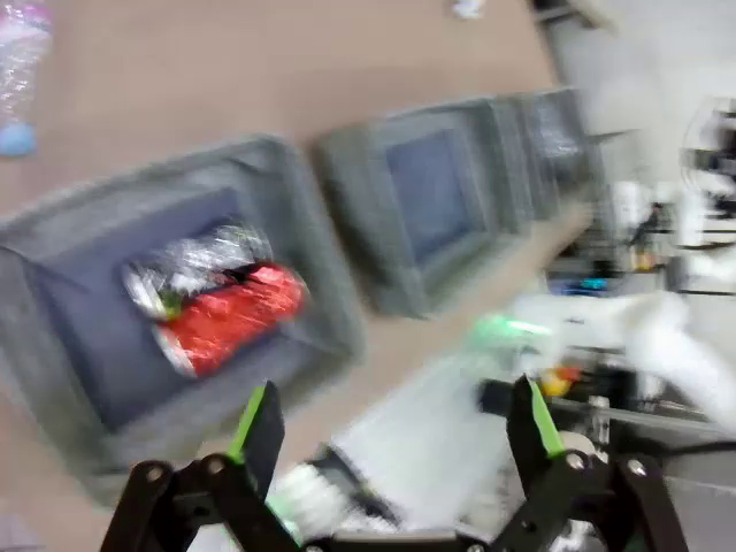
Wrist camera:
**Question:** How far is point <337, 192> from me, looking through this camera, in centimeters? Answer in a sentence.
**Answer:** The distance from the camera to point <337, 192> is 42.5 cm.

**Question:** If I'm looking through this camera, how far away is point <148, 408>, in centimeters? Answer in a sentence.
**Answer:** In camera coordinates, point <148, 408> has a depth of 32.6 cm.

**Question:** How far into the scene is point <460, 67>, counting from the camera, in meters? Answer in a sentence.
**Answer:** The distance between the lens and point <460, 67> is 0.614 m.

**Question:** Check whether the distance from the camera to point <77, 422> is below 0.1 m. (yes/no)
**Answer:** No

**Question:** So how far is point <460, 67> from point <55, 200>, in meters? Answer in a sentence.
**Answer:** The direct distance between point <460, 67> and point <55, 200> works out to 0.612 m.

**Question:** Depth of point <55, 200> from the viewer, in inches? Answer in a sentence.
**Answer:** Measured from the camera, point <55, 200> is 8.3 in away.

